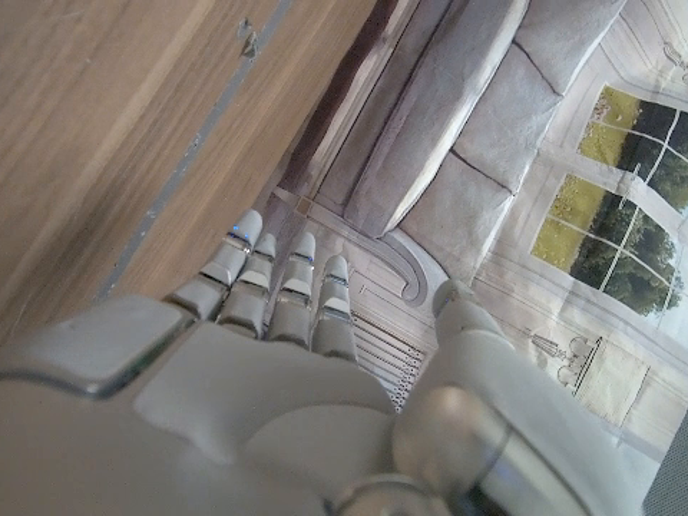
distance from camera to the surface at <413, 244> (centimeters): 56.2
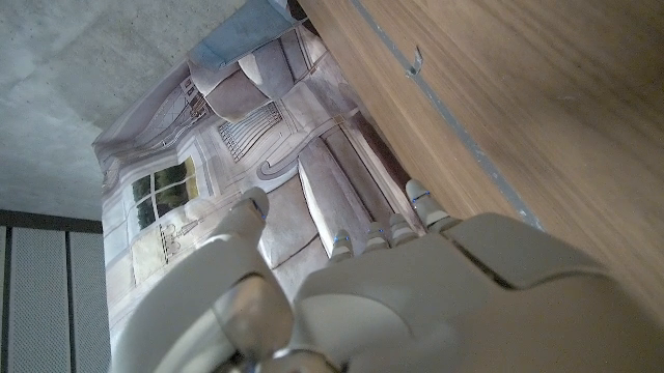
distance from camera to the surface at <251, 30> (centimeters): 78.0
